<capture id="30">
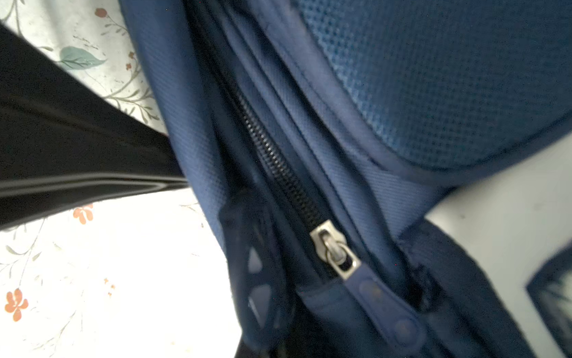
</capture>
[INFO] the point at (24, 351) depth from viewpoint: 14.3 cm.
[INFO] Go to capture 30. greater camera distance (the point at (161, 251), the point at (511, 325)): The point at (161, 251).
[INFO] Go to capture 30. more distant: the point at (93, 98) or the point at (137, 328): The point at (137, 328).
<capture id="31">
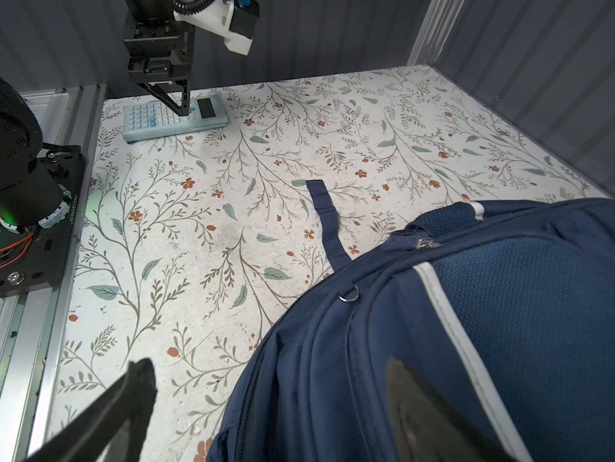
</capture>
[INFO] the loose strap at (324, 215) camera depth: 32.0 cm.
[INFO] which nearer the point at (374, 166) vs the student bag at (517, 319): The student bag at (517, 319).
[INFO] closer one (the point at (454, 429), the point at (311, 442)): The point at (454, 429).
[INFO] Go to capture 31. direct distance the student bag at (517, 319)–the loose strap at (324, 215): 19.5 cm.
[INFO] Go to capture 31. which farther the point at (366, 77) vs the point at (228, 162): The point at (366, 77).
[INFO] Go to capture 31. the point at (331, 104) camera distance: 49.7 cm.
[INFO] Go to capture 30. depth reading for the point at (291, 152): 7.7 cm.
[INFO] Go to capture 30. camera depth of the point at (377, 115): 5.9 cm.
